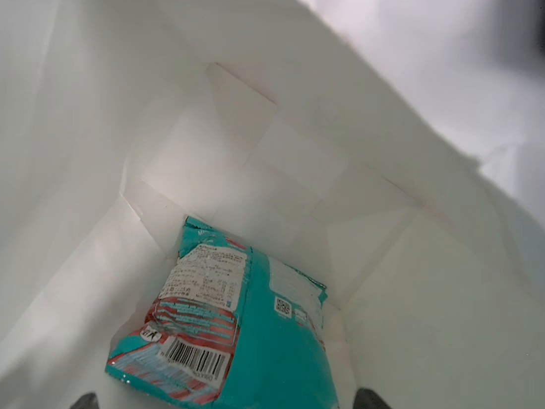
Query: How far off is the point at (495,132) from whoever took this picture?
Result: around 0.061 m
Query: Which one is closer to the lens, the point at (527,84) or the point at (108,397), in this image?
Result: the point at (527,84)
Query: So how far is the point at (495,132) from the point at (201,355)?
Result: around 0.130 m
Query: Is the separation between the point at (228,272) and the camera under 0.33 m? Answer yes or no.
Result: yes
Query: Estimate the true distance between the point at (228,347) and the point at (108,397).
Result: around 0.076 m
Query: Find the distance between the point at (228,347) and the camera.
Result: around 0.149 m
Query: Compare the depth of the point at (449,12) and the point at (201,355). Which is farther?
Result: the point at (201,355)
